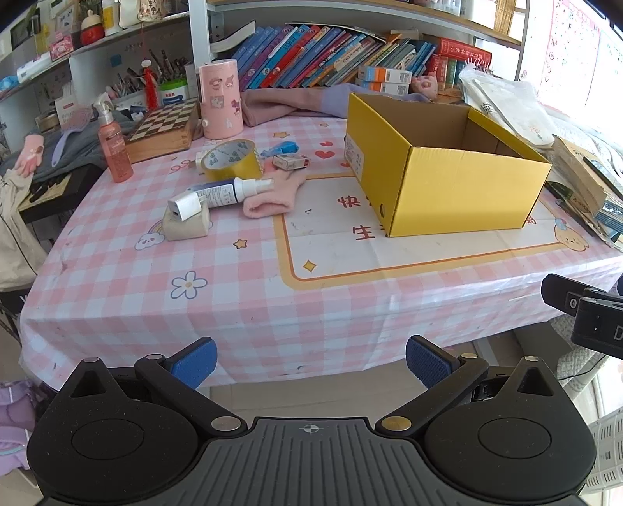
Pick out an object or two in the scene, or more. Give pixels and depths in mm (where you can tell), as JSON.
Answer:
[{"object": "white charger", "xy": [185, 205], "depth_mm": 298}, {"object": "beige block", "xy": [187, 228], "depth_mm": 316}, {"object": "yellow tape roll", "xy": [234, 159]}, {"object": "white-and-blue spray bottle", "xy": [230, 192], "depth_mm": 345}, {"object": "pink spray bottle", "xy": [114, 148], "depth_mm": 388}, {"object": "chessboard box", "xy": [166, 129], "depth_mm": 483}]

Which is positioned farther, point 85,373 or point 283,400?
point 283,400

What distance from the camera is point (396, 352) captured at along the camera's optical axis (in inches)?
15.21

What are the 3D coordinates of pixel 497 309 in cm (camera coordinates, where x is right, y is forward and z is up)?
(26.4, 35.3, -5.8)

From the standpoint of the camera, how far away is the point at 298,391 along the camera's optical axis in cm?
93.5

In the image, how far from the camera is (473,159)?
0.266 m

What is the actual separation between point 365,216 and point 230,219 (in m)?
0.173

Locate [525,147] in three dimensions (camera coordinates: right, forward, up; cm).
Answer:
(31.8, 31.9, 18.1)

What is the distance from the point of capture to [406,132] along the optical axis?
1.484 ft

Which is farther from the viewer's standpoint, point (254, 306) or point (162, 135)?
point (162, 135)

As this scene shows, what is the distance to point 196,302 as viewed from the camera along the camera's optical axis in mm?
270

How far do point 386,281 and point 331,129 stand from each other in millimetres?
427

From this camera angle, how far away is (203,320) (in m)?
0.269

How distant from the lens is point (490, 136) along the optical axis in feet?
1.279

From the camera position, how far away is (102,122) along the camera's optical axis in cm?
35.2

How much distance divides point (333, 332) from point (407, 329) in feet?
0.315

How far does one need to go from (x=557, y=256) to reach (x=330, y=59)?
726 mm

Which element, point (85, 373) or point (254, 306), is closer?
point (85, 373)
